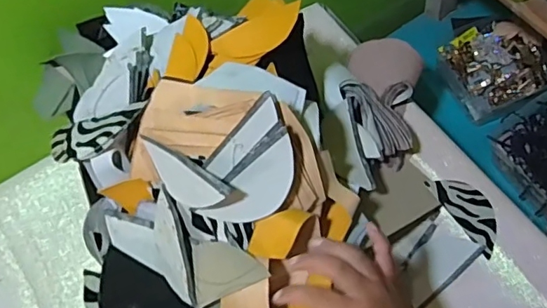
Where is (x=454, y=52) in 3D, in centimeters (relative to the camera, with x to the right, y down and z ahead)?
(30.0, -16.8, 82.9)

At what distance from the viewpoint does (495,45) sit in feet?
2.66

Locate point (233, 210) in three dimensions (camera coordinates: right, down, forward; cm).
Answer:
(-3.3, 5.0, 49.5)

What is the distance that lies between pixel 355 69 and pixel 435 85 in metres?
0.24

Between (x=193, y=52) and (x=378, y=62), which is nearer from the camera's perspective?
(x=193, y=52)

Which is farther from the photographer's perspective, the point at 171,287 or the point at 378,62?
the point at 378,62

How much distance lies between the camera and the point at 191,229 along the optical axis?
51.6 centimetres

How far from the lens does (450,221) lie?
2.062 ft

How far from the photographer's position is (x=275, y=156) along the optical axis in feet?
1.56

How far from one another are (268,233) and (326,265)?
86 mm

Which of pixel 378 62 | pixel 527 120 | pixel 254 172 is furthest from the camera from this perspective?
pixel 527 120

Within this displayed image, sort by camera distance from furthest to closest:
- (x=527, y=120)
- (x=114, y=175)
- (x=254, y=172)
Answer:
(x=527, y=120), (x=114, y=175), (x=254, y=172)

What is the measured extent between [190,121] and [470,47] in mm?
537

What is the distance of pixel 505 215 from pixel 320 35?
0.37 meters

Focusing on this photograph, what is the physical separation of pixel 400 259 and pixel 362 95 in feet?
0.68

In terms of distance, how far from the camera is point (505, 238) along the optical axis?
0.60 m

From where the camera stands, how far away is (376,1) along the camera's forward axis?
2.915 feet

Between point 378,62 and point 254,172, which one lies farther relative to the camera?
point 378,62

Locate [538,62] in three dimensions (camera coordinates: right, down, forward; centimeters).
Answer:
(43.0, -14.6, 78.8)

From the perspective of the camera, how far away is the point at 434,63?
34.97 inches

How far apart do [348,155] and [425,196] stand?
0.395ft

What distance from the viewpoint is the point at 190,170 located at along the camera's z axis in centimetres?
48.6

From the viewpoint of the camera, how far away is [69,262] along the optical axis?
69.0 centimetres
